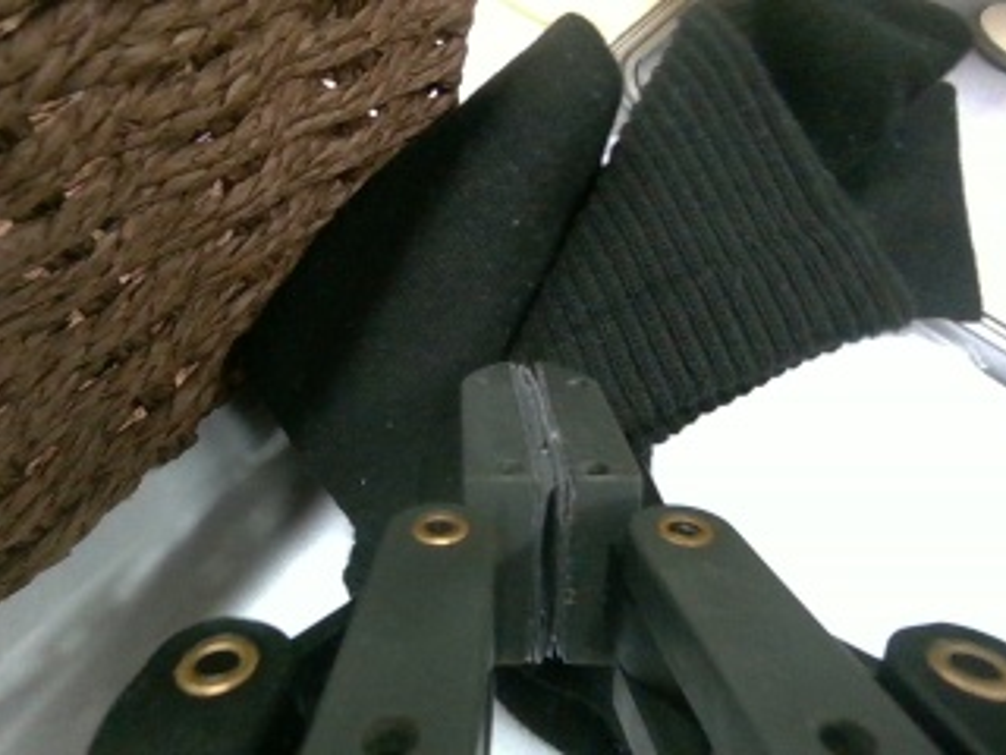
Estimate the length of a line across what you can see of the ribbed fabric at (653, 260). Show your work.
Actual span ~ 5.4 cm
Edge pixels: (514, 352), (814, 155)
Span in pixels = sqrt((814 - 514)**2 + (352 - 155)**2) = 359 px
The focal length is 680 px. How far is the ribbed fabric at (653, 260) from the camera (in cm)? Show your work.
Distance from the camera = focal length * actual span / span in pixels = 680 * 5.4 / 359 = 10.2 cm
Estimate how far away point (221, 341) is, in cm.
12.1
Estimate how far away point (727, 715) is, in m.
0.05
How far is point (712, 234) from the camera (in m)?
0.10
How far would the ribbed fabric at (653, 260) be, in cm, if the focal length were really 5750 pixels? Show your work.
Distance from the camera = focal length * actual span / span in pixels = 5750 * 5.4 / 359 = 86.5 cm
